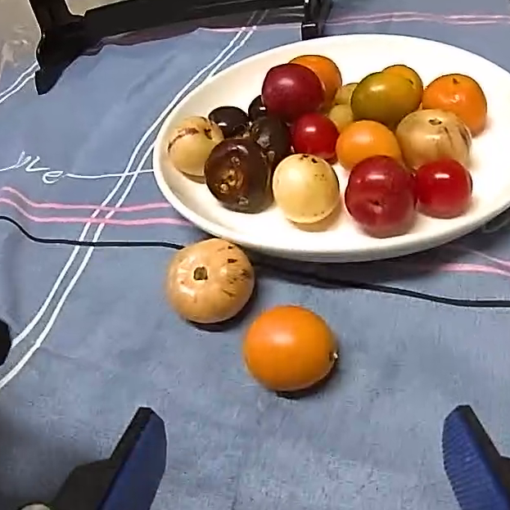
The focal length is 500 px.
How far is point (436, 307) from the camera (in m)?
0.239
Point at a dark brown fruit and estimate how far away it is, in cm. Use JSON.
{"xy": [241, 174], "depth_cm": 28.0}
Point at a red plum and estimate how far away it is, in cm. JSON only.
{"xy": [380, 196], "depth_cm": 25.0}
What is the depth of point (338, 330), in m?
0.241
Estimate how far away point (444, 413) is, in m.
0.203
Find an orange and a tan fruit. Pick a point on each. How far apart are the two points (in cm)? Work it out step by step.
Orange: pixel (290, 348), depth ≈ 20.7 cm
Tan fruit: pixel (209, 281), depth ≈ 24.2 cm
Difference across the image ≈ 4.9 cm
Depth difference = 24.2 - 20.7 = 3.5 cm
Total distance = √(difference across the image² + depth difference²) = √(4.9² + 3.5²) = 6.0 cm
